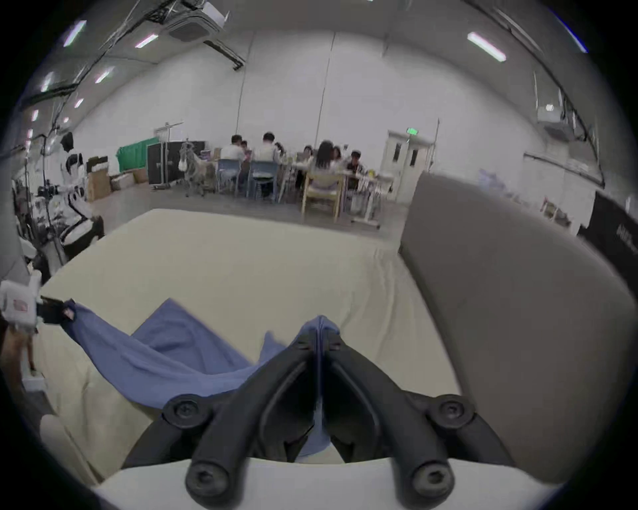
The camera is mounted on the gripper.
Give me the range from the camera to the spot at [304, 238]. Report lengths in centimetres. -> 105.9 cm
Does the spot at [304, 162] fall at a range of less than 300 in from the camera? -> Yes
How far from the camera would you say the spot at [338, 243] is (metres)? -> 1.078 m
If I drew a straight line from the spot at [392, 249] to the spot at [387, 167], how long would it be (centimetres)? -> 507.6 cm
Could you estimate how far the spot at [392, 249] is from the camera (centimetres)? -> 112.4 cm
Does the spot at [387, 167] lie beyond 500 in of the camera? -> No
